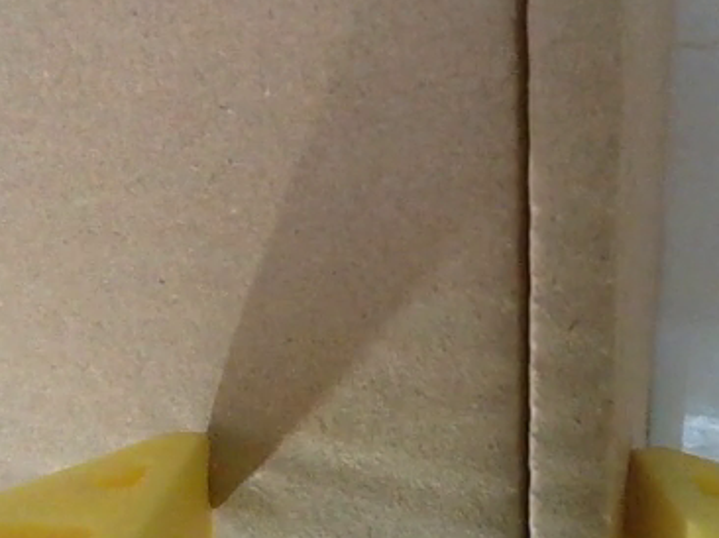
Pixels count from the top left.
(1) Quick one: is the cardboard at pixel (187, 110) leftward of the tool tip?
Solution: Yes.
(2) how far ahead along the gripper direction is the cardboard at pixel (187, 110)
Solution: 0.7 in.
(3) What's the image-vertical offset of the cardboard at pixel (187, 110) from the gripper's line in the wrist camera?
Solution: Up by 1.6 in.
